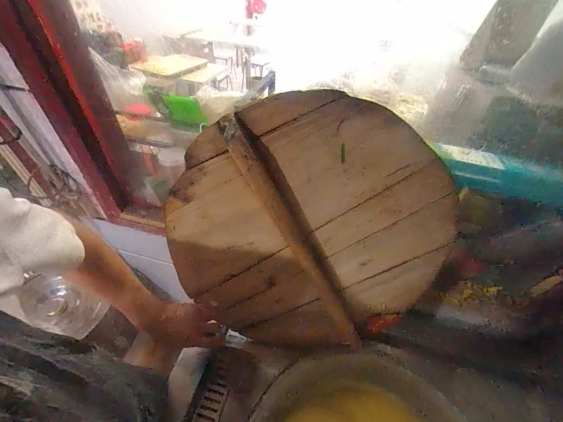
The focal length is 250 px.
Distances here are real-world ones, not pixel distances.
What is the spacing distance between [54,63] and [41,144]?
0.205 meters

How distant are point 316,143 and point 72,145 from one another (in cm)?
57.4

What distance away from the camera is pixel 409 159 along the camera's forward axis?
411 mm

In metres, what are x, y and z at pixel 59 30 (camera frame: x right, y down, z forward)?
(-0.401, -0.325, 0.448)

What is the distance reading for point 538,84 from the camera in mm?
493

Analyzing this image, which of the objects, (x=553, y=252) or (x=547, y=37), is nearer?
(x=547, y=37)

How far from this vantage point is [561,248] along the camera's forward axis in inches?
18.99

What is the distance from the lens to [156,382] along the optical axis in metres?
0.491

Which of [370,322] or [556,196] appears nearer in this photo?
[556,196]

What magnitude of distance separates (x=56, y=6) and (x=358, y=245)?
68.7 cm

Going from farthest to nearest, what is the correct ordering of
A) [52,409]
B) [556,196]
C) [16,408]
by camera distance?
[556,196] → [52,409] → [16,408]

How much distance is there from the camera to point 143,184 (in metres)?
0.697

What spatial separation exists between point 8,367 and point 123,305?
25.5 centimetres

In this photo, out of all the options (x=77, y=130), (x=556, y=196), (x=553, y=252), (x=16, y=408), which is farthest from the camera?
(x=77, y=130)

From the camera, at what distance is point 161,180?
2.273 feet

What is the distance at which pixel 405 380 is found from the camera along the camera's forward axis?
2.015 feet

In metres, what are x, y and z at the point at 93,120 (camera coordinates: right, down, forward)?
(-0.436, -0.210, 0.574)

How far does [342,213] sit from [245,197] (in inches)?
7.15

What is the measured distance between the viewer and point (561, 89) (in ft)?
1.588

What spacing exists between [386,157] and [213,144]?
28.2 centimetres

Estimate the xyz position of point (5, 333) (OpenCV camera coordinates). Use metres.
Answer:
(-0.221, 0.098, 0.199)

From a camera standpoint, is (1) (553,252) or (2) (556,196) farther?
(1) (553,252)

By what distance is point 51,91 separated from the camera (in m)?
0.505
